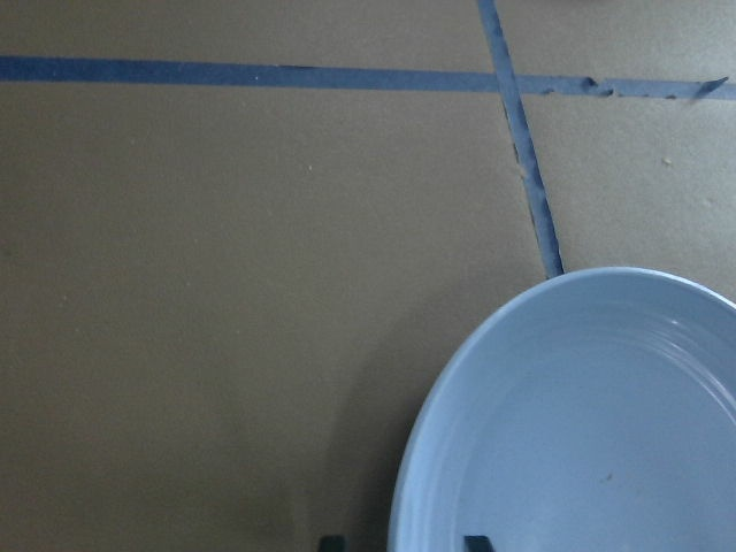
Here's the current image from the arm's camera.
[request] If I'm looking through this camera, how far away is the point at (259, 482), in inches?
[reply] 6.8 inches
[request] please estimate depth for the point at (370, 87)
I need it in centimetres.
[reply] 22.4 centimetres
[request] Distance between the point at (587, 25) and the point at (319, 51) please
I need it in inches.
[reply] 5.7 inches
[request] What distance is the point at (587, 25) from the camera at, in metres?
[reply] 0.272 metres
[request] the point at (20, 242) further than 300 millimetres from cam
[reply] No
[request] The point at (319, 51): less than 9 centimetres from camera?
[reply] No
